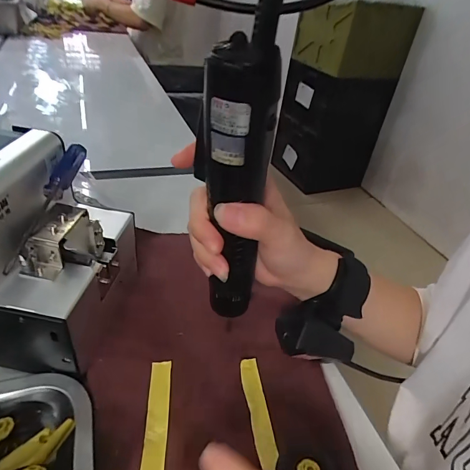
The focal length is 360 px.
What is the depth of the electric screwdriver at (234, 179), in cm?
23.7
